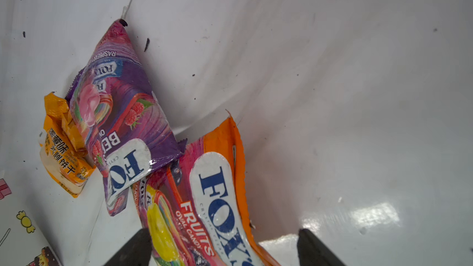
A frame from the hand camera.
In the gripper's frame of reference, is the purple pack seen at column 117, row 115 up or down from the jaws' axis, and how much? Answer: up: 2.6 centimeters
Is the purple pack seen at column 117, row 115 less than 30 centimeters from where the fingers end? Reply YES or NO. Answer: YES
